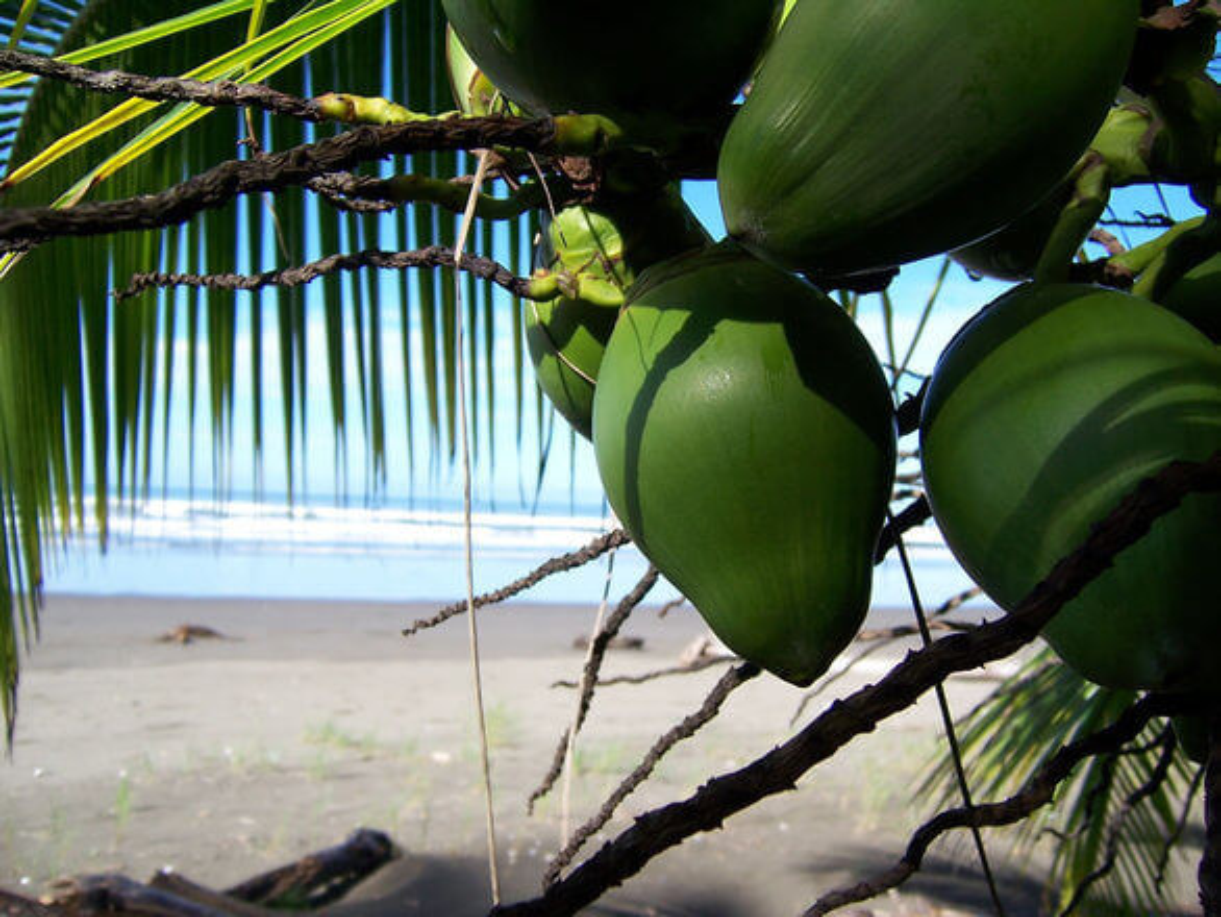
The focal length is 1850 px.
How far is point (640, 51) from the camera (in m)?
1.01
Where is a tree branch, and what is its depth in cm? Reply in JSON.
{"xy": [349, 263], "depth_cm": 112.9}
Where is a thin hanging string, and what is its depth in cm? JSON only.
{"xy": [467, 519], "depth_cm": 101.9}
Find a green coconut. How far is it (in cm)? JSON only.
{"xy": [749, 453], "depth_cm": 101.2}
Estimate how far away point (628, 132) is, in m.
1.05
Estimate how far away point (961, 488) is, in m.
1.03
